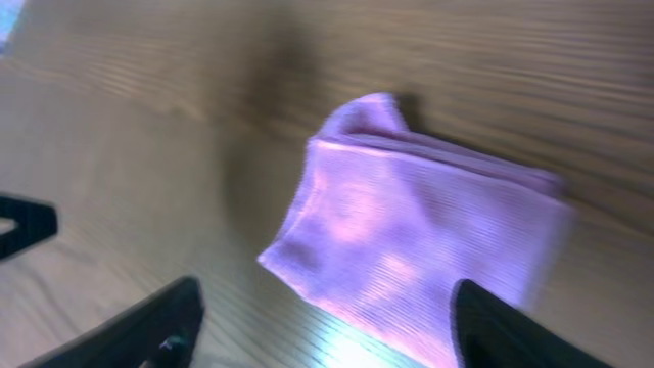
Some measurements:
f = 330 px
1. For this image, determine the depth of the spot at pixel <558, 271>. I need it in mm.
198
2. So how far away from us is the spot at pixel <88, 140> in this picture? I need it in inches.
16.2
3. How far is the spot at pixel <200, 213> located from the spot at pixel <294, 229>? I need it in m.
0.127
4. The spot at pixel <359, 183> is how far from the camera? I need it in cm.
20.9
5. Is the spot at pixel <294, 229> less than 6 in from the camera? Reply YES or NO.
NO
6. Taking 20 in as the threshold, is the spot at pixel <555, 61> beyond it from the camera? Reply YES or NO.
NO
